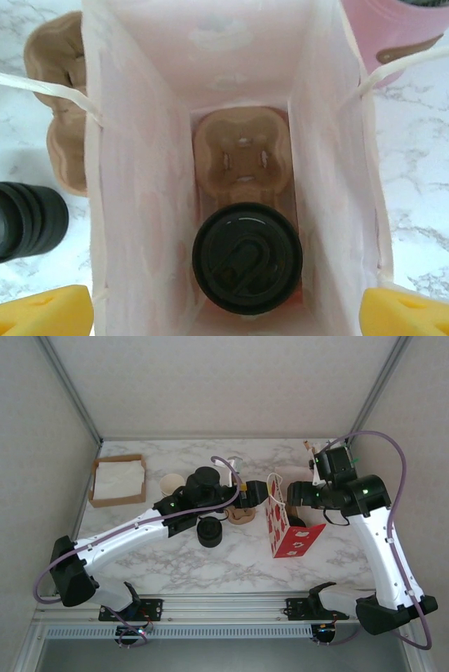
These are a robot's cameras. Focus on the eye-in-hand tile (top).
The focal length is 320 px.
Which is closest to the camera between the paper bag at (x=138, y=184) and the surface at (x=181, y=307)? The paper bag at (x=138, y=184)
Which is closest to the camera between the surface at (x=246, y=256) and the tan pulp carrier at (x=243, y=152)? The surface at (x=246, y=256)
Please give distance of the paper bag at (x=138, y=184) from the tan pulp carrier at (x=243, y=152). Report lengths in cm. 21.8cm
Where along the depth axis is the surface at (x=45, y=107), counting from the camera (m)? 0.437m
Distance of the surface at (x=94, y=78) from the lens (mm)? 145mm
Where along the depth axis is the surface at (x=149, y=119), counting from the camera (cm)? 21.4cm
